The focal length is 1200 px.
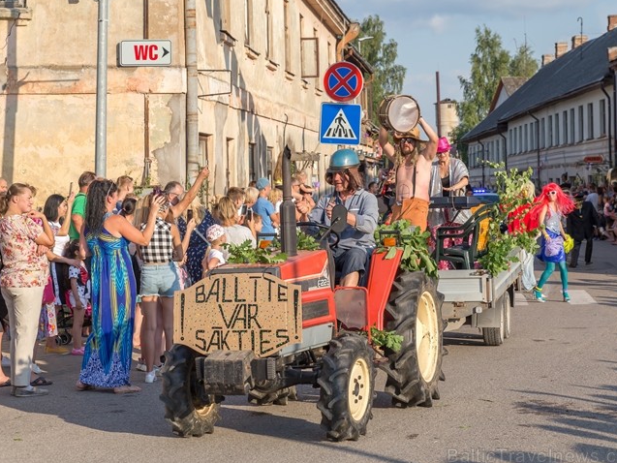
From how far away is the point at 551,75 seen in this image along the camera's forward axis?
75.5 m

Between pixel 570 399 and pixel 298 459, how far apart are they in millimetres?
2832

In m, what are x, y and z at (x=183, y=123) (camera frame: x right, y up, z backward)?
(-2.04, 1.77, -19.62)

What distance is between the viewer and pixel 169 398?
800cm

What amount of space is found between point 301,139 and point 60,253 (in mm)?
19255

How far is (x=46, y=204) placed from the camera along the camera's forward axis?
13533mm

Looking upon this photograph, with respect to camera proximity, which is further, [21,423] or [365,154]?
[365,154]

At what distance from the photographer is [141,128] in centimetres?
1973

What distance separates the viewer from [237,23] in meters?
23.9

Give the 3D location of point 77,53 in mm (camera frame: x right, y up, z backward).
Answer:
(-3764, 2890, -19491)

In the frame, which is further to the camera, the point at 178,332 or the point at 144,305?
the point at 144,305

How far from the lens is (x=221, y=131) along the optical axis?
22246 mm

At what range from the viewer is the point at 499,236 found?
13.2 meters

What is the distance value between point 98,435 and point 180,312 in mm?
1168

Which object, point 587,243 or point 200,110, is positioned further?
point 587,243

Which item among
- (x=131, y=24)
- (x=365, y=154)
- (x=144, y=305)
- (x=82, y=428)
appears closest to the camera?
(x=82, y=428)

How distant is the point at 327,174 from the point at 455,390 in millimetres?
2130

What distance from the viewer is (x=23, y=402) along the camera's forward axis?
399 inches

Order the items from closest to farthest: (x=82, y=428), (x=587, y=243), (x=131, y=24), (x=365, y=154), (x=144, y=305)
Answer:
(x=82, y=428)
(x=144, y=305)
(x=131, y=24)
(x=587, y=243)
(x=365, y=154)

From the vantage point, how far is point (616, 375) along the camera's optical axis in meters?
10.5

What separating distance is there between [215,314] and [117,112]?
12.2 m

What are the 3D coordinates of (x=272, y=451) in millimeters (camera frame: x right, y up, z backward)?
(-229, -1407, -7656)

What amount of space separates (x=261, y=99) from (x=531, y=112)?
150 ft
